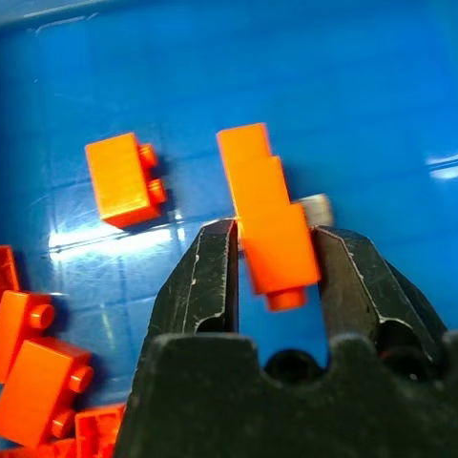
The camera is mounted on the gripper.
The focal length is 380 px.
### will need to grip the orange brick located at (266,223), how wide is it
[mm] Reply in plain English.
Something like 19 mm.

